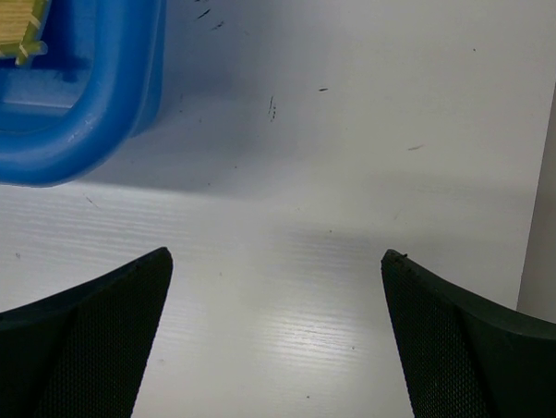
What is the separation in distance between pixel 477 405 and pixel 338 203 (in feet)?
0.746

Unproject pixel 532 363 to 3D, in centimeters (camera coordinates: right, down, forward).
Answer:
(4.0, 2.5, 5.5)

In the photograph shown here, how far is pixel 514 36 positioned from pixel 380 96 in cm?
12.3

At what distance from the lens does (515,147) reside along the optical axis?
296 mm

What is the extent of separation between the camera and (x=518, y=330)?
0.066 m

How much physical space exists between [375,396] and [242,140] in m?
0.247

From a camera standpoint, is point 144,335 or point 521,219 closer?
point 144,335

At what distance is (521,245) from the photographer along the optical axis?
304mm

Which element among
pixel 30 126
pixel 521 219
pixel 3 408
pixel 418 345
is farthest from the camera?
pixel 521 219

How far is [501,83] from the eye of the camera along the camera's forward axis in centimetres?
29.1

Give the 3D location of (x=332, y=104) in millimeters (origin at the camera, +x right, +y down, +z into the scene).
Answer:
(44, -84, 288)

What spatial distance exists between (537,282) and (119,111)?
13.67 inches

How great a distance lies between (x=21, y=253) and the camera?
290 mm

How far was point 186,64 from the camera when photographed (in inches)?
11.09

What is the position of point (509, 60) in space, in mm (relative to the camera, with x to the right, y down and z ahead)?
(191, -122, 290)

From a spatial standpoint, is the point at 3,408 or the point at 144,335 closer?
the point at 3,408

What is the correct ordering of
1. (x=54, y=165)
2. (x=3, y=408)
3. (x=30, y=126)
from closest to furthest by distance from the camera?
(x=3, y=408), (x=54, y=165), (x=30, y=126)

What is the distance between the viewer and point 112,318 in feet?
0.333

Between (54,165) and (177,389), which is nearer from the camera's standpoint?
(54,165)

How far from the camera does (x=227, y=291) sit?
299mm

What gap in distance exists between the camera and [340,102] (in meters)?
0.288

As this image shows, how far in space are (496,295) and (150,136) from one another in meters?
0.320
